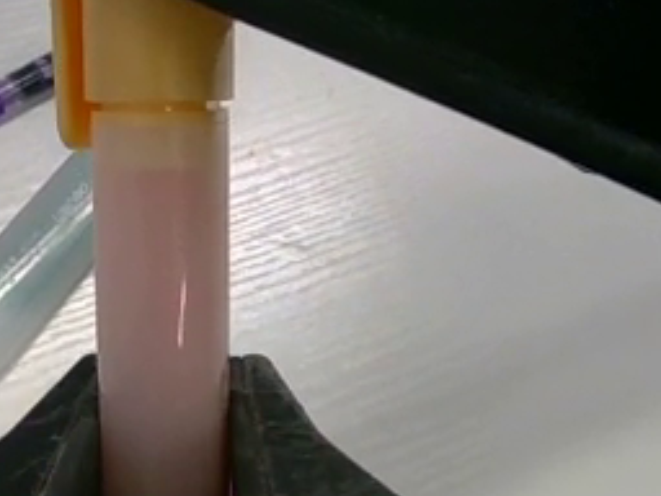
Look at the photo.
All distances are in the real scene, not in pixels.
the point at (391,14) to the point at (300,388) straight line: 201 mm
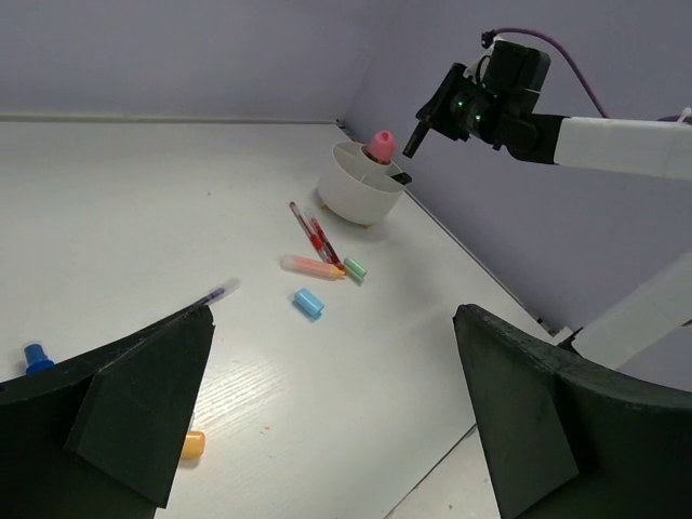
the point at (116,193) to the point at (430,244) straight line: 558 mm
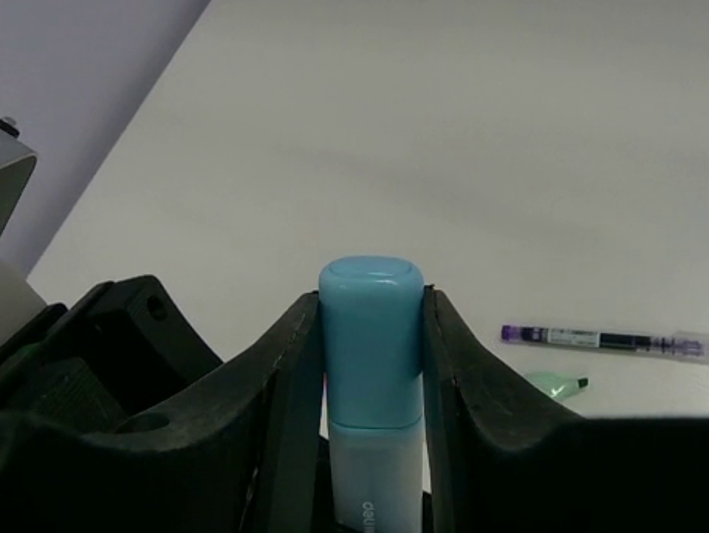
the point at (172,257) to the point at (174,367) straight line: 374 mm
